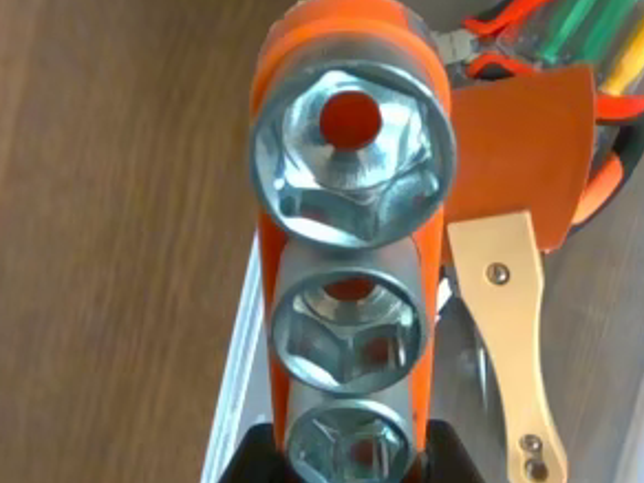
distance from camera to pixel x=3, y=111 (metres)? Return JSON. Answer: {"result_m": 0.351}
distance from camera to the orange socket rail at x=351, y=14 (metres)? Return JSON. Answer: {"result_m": 0.066}
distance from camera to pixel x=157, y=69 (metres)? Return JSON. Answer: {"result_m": 0.339}
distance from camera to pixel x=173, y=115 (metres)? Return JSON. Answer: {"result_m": 0.340}
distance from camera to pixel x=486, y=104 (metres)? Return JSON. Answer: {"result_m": 0.281}
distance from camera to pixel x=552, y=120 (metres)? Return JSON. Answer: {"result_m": 0.273}
